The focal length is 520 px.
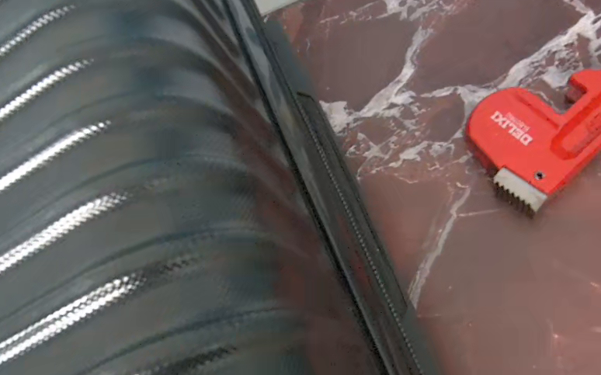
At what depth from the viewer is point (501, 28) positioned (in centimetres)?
33.9

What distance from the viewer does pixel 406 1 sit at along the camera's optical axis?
36.9cm

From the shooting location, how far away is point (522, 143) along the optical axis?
0.289 metres

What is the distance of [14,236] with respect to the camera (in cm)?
13.0

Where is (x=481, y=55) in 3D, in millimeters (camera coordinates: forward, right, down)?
(337, 105, -72)

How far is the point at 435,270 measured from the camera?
0.991 feet

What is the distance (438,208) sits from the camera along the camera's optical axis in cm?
31.4

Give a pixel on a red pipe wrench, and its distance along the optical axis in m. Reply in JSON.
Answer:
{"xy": [581, 107], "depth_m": 0.285}

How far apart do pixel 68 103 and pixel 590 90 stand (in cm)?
25.5

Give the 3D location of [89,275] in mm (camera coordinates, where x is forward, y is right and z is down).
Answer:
(119, -51, 20)

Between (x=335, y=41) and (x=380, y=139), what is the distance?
8.0 centimetres

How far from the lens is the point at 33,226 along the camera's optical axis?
0.424 ft

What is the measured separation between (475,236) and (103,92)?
226mm

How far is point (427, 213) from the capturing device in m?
0.315

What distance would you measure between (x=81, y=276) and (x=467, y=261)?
0.230 meters

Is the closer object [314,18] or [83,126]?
[83,126]

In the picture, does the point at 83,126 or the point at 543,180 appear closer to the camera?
the point at 83,126

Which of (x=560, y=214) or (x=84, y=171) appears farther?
(x=560, y=214)
